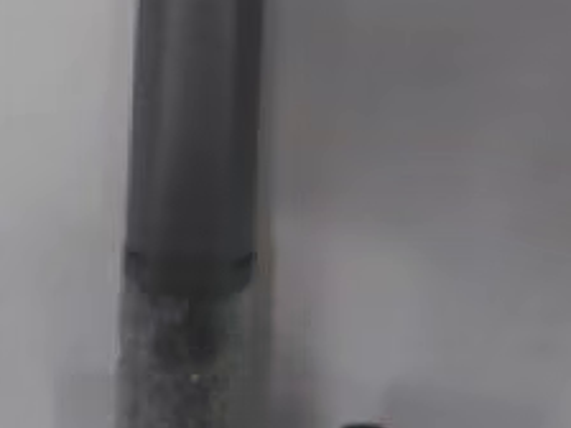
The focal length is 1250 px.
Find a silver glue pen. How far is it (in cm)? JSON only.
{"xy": [195, 105], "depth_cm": 11.8}
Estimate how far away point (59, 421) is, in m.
0.144
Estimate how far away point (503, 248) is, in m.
0.130
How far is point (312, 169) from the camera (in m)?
0.130
